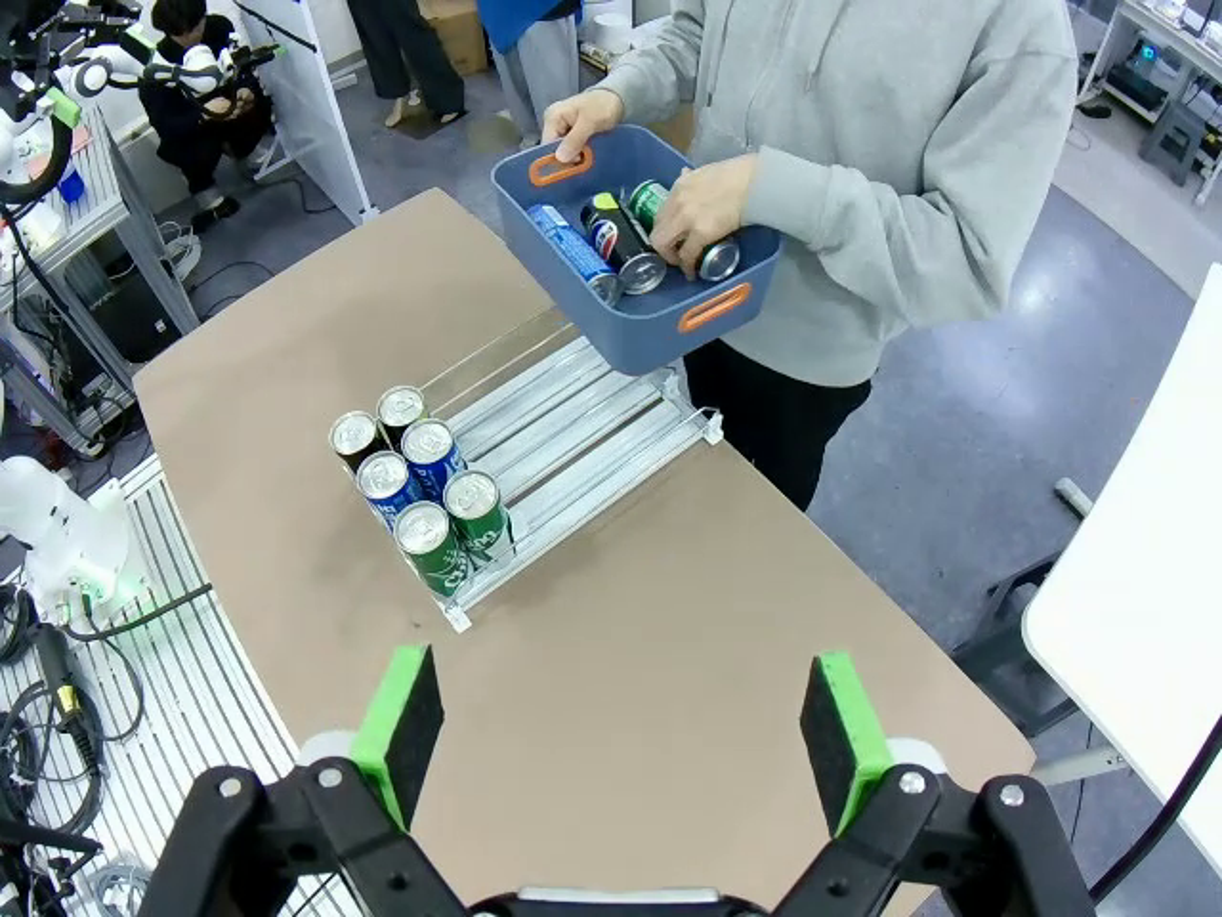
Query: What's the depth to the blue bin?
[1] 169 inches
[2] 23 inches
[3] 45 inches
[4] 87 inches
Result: 2
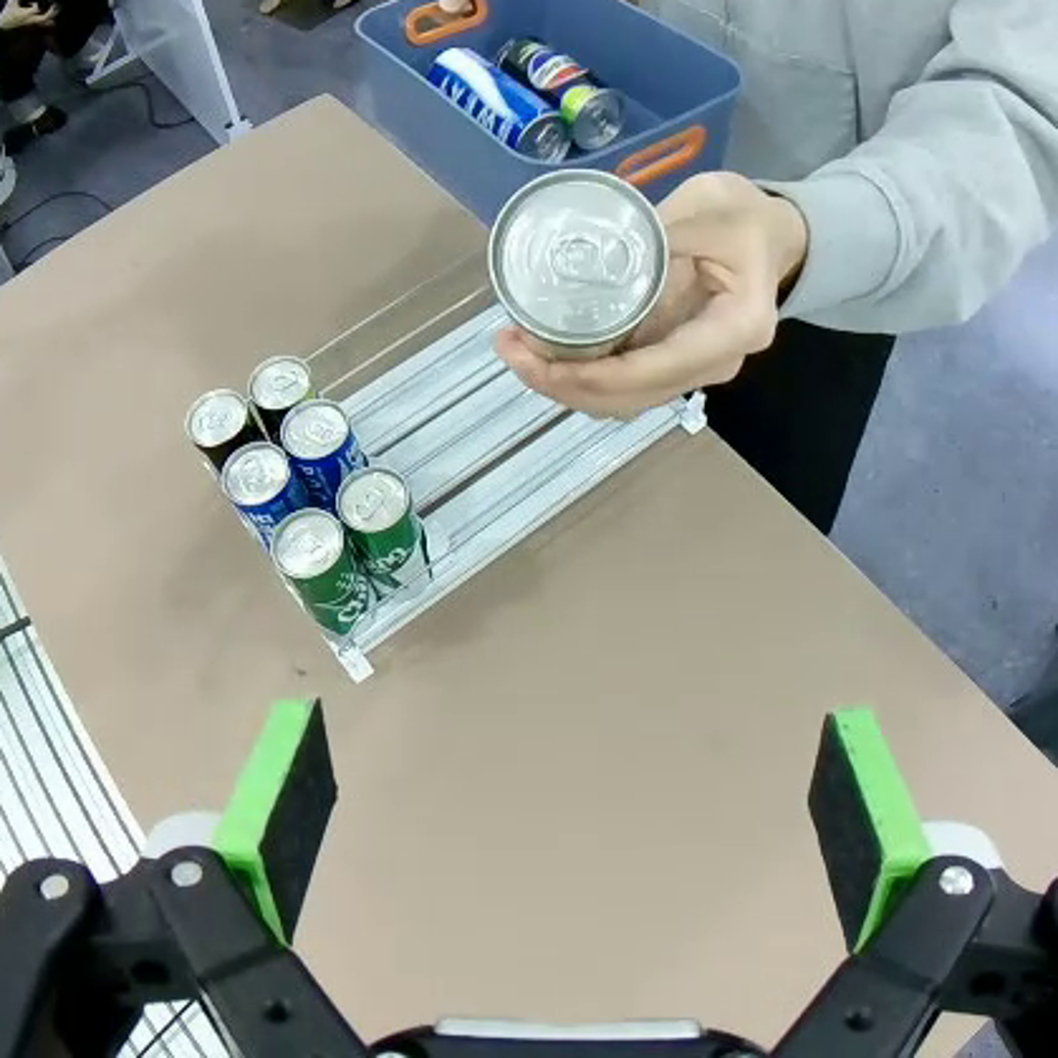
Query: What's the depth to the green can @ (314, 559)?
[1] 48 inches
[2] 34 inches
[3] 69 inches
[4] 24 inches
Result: 4
